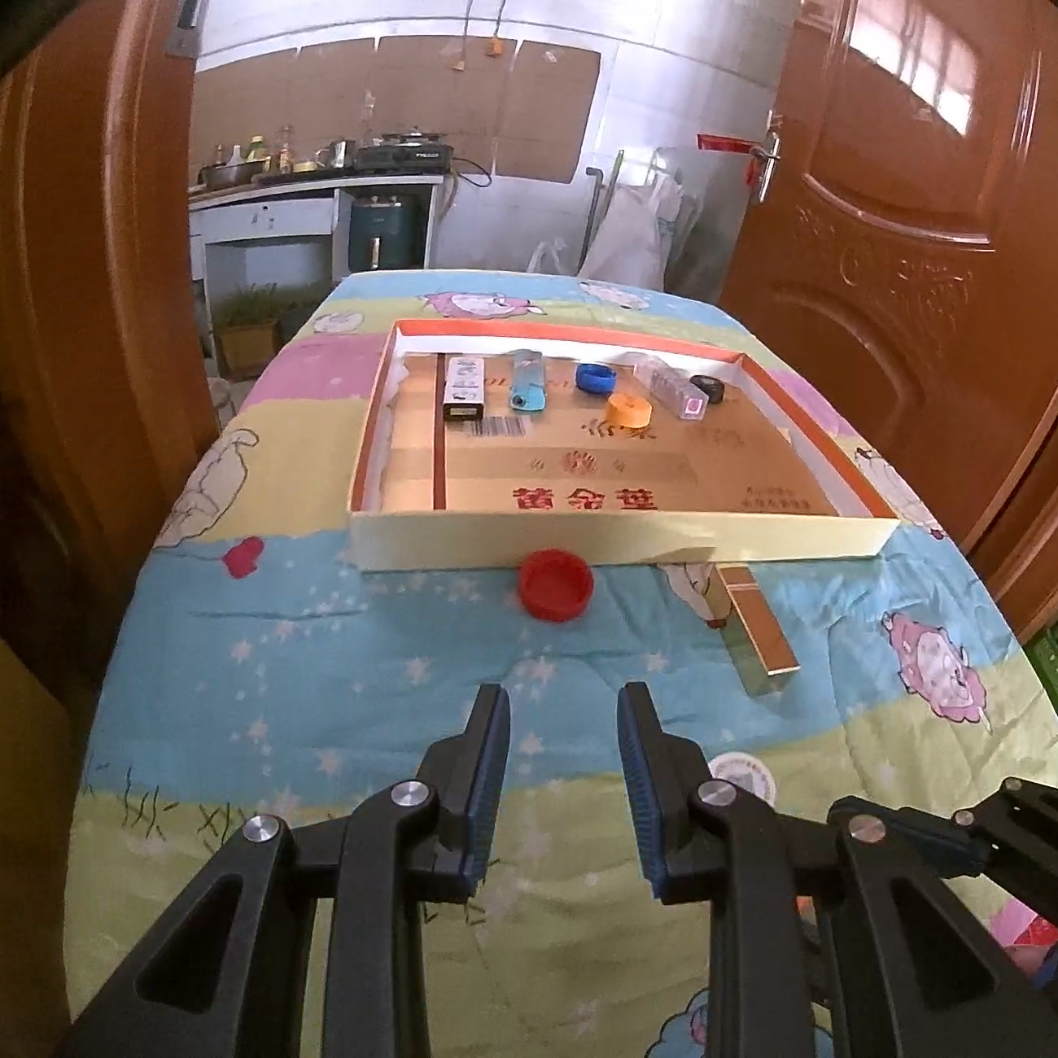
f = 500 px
(1) Direction check: does moving the pastel sheep-print cloth at column 276, row 677 to the red cap at column 556, row 585 mean going left or right in the image?
Solution: right
(2) Is the red cap at column 556, row 585 too wide to grasp if the fingers open to 7cm? Reply YES or NO.
Solution: NO
